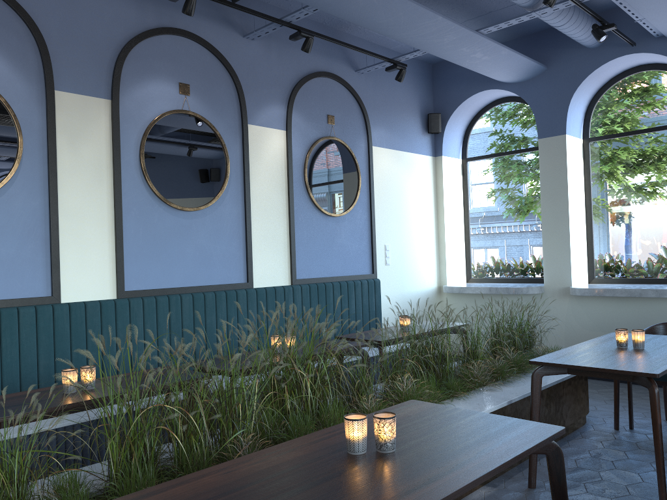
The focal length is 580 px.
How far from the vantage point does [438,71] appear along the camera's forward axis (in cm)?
753

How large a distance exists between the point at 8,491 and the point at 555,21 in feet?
18.1

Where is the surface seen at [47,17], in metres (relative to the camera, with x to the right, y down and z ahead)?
(-2.04, -1.67, 4.13)

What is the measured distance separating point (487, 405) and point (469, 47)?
360 centimetres

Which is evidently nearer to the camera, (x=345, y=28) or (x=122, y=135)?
(x=122, y=135)

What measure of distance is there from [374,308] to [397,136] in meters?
2.13

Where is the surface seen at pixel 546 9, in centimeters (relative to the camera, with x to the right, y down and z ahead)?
(184, -208, 498)

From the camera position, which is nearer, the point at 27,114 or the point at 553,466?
the point at 553,466

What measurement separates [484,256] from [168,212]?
14.6 ft

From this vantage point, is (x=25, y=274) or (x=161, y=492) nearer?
(x=161, y=492)

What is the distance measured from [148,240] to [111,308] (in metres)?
0.63

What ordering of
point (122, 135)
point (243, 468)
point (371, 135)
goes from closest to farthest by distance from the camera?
point (243, 468) < point (122, 135) < point (371, 135)

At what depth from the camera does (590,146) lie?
6.69m

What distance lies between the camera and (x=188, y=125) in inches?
194

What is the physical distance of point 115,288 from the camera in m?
4.42

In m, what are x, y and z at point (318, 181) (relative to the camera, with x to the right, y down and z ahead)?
(-0.16, -0.71, 6.01)

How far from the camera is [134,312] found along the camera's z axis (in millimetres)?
4442

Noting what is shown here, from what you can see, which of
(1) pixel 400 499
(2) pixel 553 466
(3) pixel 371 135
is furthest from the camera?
(3) pixel 371 135

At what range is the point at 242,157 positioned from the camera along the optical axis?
533 centimetres

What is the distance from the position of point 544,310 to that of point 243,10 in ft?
14.8

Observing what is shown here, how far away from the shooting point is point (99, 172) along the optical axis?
4367 mm

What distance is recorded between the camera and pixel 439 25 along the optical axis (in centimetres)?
509

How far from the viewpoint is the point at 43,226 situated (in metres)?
4.06
